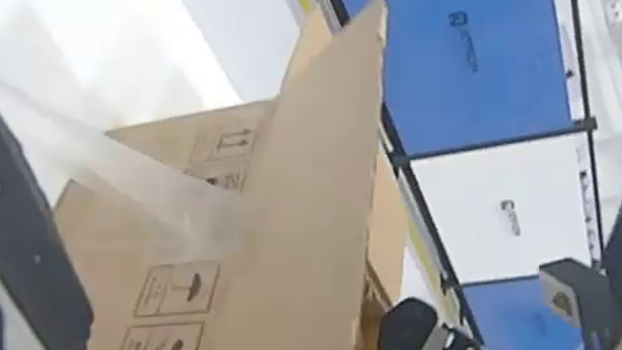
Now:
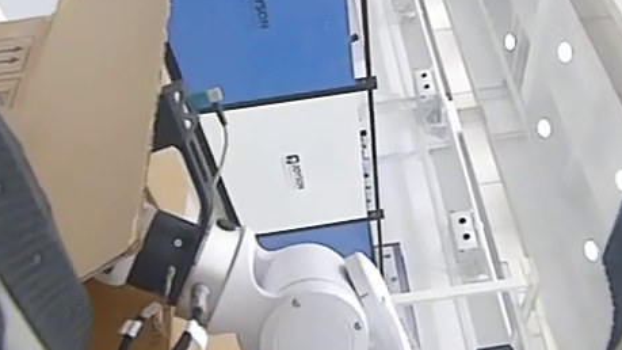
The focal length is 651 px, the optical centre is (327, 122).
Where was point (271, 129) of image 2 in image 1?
[484, 174]
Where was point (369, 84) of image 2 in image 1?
[588, 124]
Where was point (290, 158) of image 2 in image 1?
[505, 203]
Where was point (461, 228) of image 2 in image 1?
out of view
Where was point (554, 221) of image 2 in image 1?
out of view
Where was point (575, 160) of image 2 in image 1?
out of view
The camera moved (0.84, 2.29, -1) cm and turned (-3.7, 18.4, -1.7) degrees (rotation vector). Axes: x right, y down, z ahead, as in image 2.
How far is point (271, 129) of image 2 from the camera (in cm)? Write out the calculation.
In image 1: (484, 174)
Lens distortion: small
Without the rotation = (484, 174) rotated by (3.7, -18.4, 1.7) degrees = (271, 132)
Disparity in y = 132 - 129 = 3 px, too small to triangulate
Estimated depth ≈ 394.5 cm
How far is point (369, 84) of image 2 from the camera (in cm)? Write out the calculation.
In image 1: (588, 124)
Lens distortion: small
Without the rotation = (588, 124) rotated by (3.7, -18.4, 1.7) degrees = (367, 87)
Disparity in y = 87 - 84 = 3 px, too small to triangulate
Estimated depth ≈ 374.3 cm
